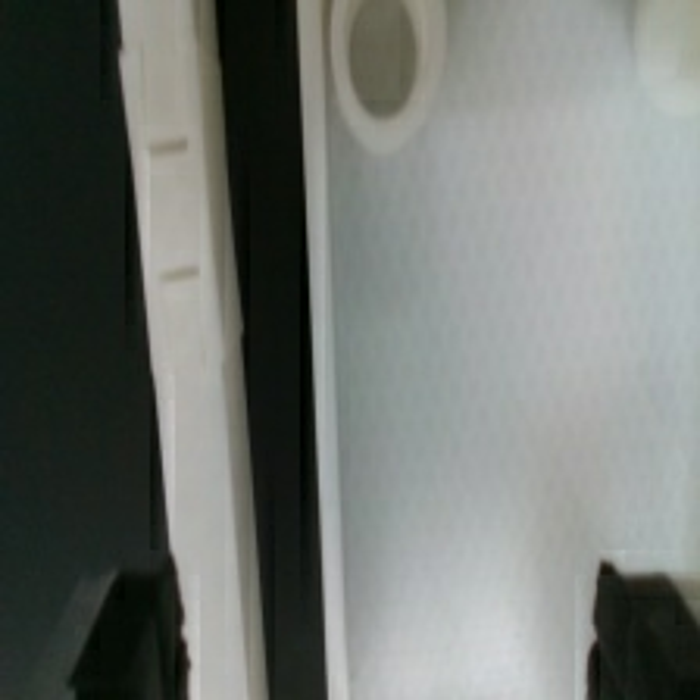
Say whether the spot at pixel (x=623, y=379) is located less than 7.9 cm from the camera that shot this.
Nope

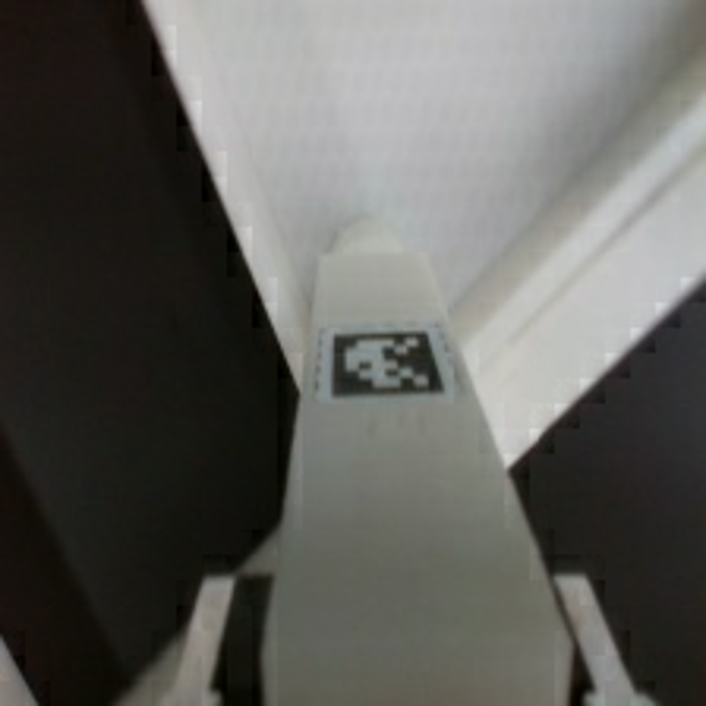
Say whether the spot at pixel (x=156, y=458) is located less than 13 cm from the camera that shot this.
Nope

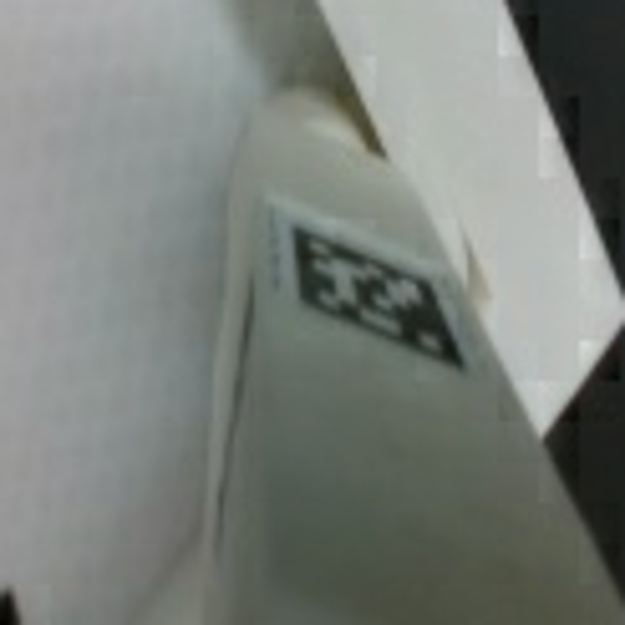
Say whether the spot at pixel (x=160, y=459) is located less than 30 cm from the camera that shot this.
Yep

